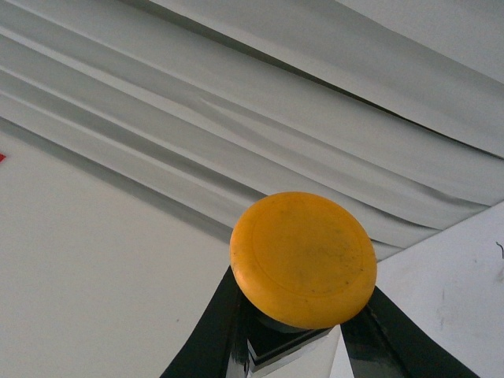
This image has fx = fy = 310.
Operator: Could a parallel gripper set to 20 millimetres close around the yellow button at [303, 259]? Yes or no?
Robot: No.
